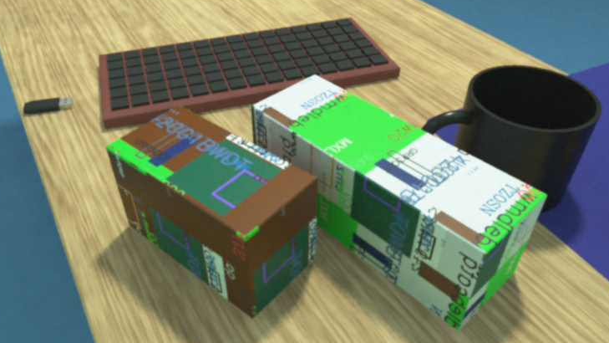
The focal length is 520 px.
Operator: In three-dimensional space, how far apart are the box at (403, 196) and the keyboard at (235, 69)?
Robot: around 283mm
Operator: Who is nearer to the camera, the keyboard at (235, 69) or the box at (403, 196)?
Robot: the box
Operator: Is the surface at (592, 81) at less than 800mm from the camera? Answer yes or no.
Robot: yes
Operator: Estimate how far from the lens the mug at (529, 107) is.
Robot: around 434mm
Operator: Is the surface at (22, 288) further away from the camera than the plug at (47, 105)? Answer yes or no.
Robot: yes
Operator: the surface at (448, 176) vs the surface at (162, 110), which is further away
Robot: the surface at (162, 110)
